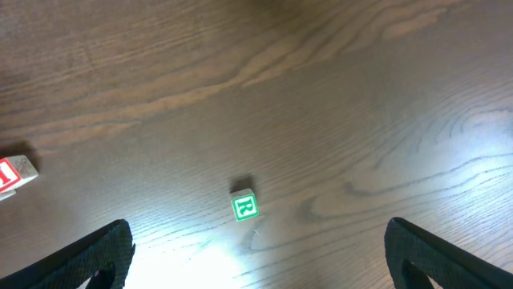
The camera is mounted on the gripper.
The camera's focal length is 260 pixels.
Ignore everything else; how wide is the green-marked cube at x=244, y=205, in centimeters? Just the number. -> 2.9
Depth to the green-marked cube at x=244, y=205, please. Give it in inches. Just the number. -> 13.0
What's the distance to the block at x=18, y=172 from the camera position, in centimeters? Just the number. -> 28.6
